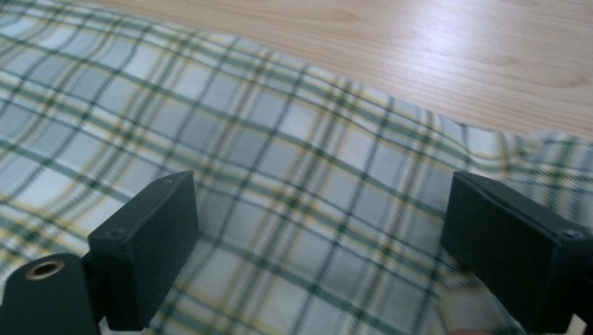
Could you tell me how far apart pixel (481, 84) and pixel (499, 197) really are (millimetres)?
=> Approximately 100 mm
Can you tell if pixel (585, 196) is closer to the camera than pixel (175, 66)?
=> Yes
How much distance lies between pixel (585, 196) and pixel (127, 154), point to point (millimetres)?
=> Approximately 143 mm
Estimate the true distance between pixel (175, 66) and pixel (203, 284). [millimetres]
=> Approximately 83 mm
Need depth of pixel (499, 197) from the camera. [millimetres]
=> Approximately 68 mm
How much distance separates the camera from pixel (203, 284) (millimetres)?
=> Approximately 89 mm
